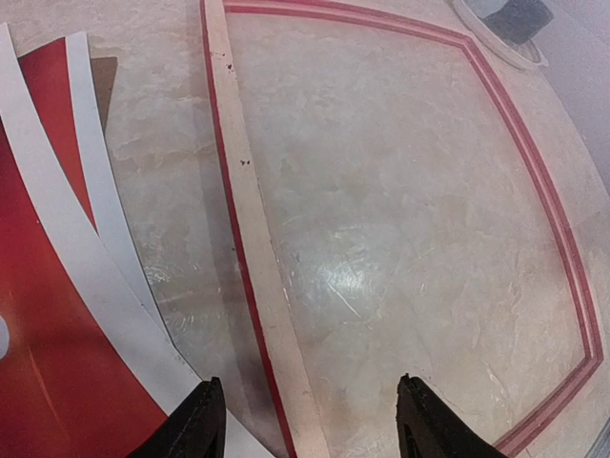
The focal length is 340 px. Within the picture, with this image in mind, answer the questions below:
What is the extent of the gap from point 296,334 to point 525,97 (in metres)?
0.444

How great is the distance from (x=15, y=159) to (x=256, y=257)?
0.163 metres

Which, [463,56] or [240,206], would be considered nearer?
[240,206]

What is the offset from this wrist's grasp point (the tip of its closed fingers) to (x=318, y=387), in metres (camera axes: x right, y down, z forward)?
(0.006, 0.035, 0.074)

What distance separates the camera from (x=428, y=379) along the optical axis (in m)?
0.190

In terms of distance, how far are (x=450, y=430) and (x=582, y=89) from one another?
0.678 m

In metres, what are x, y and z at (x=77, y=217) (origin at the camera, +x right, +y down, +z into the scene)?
(-0.124, -0.007, 0.154)

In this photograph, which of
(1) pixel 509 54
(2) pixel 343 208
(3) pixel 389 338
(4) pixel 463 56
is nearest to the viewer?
(3) pixel 389 338

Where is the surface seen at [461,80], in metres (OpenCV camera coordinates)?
(0.174, -0.166, 0.323)

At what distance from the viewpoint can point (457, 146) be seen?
27.5 cm

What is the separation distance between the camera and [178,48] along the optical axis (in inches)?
8.59

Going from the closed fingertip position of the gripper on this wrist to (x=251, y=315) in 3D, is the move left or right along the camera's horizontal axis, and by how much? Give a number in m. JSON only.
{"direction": "left", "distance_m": 0.030}

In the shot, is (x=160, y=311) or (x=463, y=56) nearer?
(x=160, y=311)

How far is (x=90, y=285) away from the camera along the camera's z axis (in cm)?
14.5

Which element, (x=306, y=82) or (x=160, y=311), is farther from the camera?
(x=306, y=82)

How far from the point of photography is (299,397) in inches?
6.28

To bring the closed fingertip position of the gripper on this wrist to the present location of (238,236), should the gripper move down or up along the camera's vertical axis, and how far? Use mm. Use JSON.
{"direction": "up", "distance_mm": 47}

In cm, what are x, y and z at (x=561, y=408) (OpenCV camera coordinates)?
(22.0, 15.4, 20.1)

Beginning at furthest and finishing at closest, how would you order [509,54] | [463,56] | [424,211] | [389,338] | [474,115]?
[509,54] > [463,56] > [474,115] > [424,211] > [389,338]

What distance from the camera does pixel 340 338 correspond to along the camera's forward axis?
183mm

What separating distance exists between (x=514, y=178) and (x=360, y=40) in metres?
0.204

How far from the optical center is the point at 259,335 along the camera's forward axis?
0.166 metres

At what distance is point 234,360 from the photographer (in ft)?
0.521

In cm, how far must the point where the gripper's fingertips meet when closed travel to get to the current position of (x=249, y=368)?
7.6

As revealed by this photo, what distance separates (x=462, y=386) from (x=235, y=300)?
162 millimetres

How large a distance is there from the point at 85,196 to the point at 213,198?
7.5 centimetres

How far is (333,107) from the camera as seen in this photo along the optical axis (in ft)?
0.791
